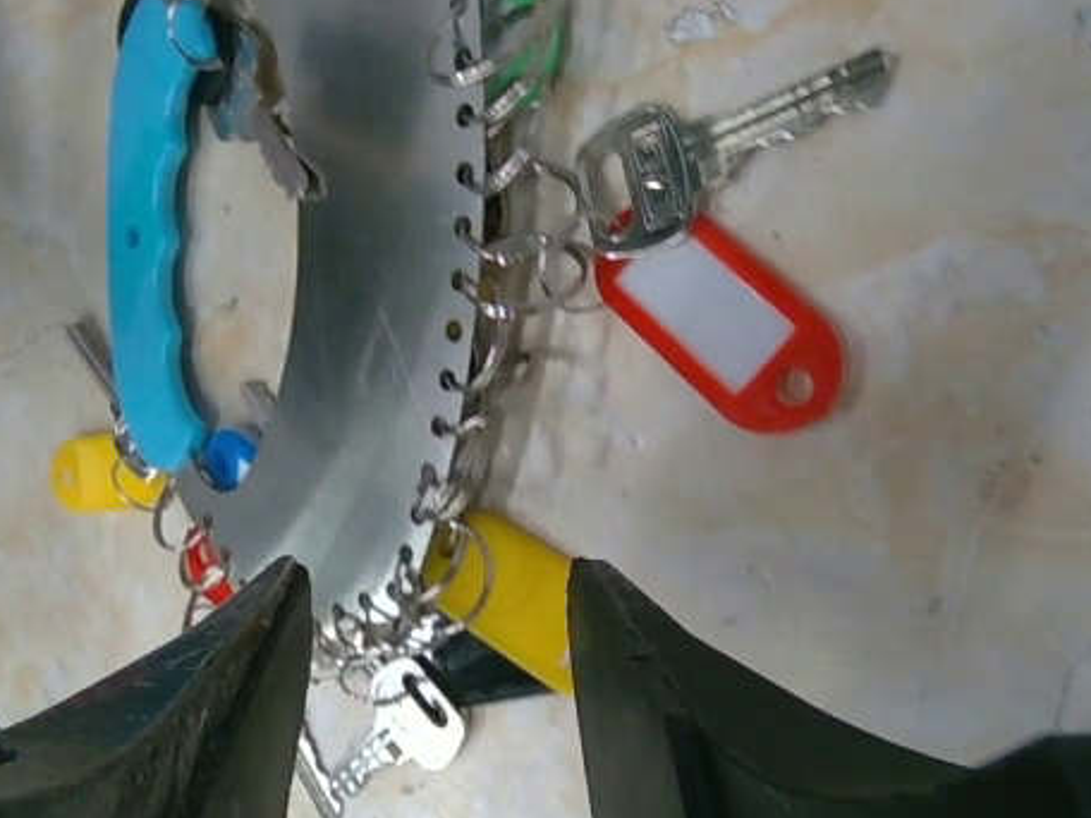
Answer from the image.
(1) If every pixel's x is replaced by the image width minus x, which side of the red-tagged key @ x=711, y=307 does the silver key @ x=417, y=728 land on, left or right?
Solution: right
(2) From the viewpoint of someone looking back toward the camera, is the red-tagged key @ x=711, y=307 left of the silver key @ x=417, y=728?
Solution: yes
